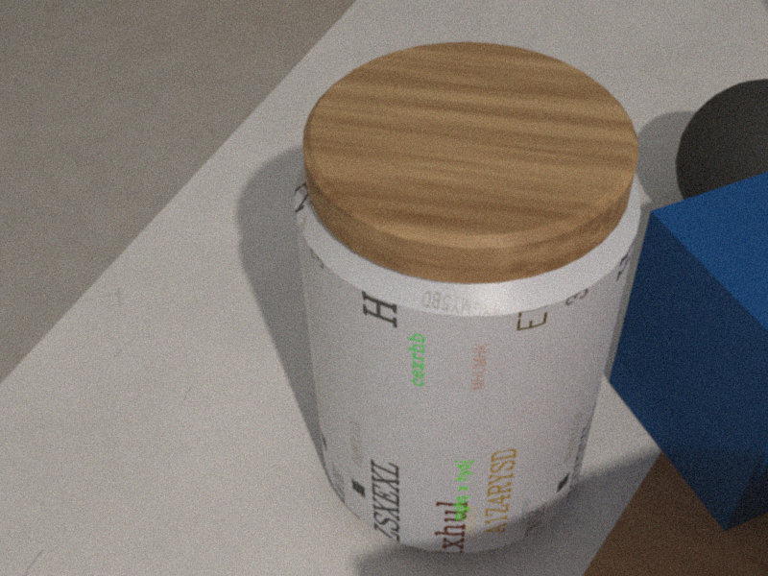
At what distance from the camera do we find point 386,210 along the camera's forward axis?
0.692 ft

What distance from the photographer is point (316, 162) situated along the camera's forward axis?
224mm

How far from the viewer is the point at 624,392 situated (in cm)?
33.8

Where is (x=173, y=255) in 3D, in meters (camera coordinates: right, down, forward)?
(-0.089, -0.014, 0.399)

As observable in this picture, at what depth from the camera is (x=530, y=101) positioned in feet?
0.785

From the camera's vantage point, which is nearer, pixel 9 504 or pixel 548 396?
pixel 548 396

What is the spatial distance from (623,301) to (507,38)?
0.199 m

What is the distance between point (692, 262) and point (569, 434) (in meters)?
0.062

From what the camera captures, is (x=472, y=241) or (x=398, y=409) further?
(x=398, y=409)

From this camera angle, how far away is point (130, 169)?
1707 mm

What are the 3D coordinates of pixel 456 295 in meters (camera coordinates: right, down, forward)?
(0.017, 0.002, 0.215)

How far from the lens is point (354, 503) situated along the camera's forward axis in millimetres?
300

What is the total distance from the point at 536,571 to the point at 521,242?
0.135 meters

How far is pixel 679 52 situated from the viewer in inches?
19.71

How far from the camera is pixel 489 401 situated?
239mm

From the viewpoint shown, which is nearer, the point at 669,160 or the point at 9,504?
the point at 9,504
